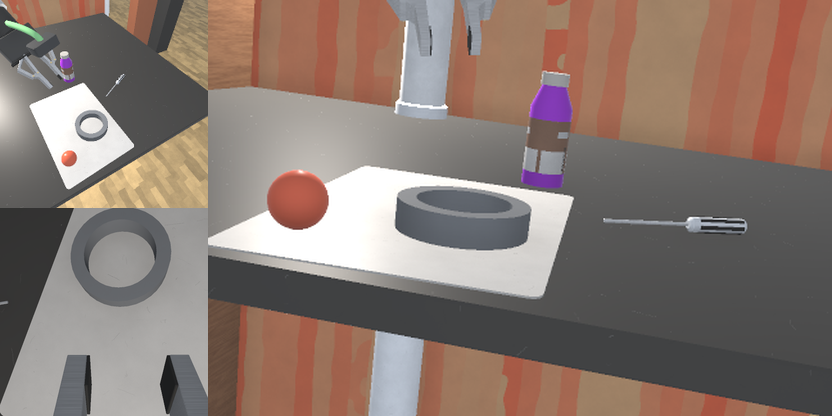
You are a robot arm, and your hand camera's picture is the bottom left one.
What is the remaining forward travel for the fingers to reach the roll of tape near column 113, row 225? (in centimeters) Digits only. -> 19.7
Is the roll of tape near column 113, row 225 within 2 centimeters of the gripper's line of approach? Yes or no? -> Yes
